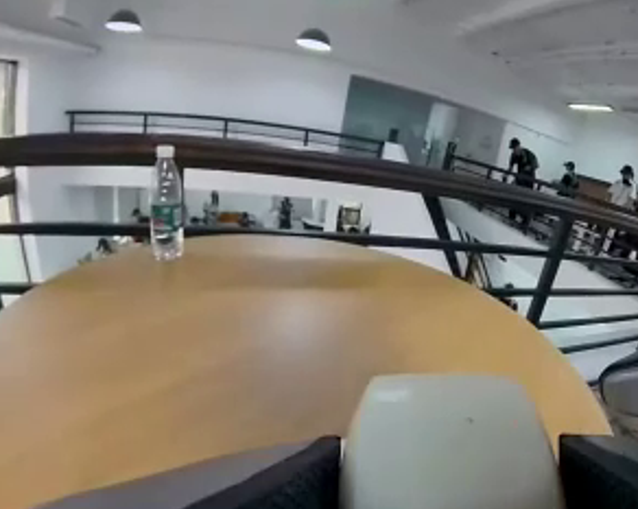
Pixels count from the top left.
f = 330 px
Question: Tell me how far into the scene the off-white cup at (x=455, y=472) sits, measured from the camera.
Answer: 0.06 metres

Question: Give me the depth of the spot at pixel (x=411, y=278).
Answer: 0.72 metres

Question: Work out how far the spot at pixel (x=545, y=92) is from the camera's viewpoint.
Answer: 5.55 metres

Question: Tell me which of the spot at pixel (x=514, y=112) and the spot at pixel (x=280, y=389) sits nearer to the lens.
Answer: the spot at pixel (x=280, y=389)

